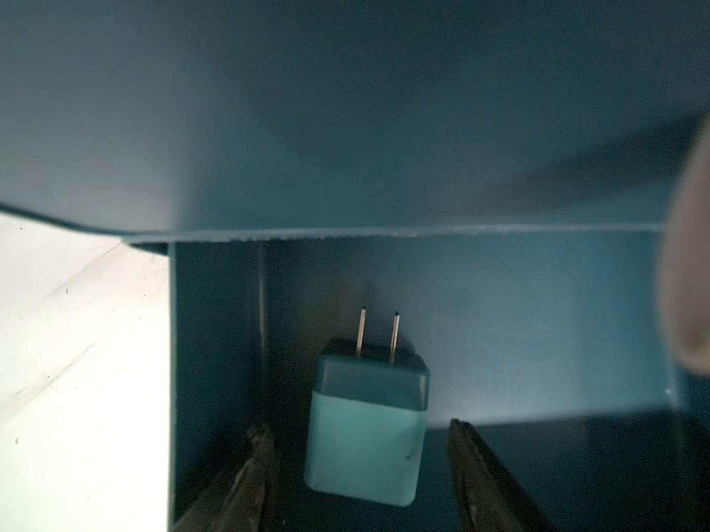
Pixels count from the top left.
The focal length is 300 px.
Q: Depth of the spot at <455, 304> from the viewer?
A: ~14.9 centimeters
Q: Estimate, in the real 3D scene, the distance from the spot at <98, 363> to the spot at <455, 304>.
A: ~23.5 centimeters
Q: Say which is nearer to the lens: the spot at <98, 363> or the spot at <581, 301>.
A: The spot at <581, 301>
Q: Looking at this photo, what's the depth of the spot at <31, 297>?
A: ~20.9 centimeters
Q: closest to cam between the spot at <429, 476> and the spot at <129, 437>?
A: The spot at <429, 476>
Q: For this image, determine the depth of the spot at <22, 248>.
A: ~21.3 centimeters
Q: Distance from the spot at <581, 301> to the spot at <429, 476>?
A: ~10.9 centimeters
